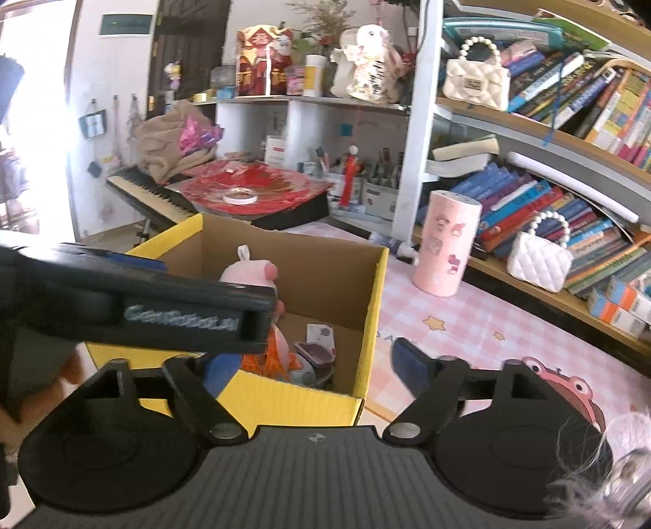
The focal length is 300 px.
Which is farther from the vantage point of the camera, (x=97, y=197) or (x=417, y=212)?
(x=97, y=197)

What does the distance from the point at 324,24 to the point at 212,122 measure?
0.60 metres

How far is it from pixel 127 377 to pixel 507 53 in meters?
0.68

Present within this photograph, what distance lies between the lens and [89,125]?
64.88 inches

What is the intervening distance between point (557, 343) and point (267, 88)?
0.96 metres

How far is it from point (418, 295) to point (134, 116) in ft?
8.31

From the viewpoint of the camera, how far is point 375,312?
0.709 feet

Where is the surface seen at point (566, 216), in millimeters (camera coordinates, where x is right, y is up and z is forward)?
(487, 104, 429)

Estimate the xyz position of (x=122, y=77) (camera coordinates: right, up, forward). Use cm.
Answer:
(-151.7, 152.6, 169.0)

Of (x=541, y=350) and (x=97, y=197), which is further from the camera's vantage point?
(x=97, y=197)

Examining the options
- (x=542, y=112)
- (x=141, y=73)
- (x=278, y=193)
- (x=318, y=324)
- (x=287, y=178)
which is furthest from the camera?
(x=141, y=73)

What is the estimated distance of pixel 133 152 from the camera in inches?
80.62

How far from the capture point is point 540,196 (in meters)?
0.46

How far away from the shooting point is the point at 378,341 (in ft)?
1.20

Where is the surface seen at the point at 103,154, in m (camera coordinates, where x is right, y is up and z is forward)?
(-1.669, 0.921, 1.854)

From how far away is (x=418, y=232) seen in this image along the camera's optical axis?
0.62 m

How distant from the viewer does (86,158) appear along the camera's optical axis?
1.76 meters

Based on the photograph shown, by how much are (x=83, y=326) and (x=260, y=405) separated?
4.92 inches

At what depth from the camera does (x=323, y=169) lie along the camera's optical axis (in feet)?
2.81

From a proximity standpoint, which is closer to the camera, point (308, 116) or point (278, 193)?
point (278, 193)

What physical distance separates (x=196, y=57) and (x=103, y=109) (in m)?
0.99

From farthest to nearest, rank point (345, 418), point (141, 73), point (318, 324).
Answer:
1. point (141, 73)
2. point (318, 324)
3. point (345, 418)

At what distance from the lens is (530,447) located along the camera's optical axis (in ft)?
0.14
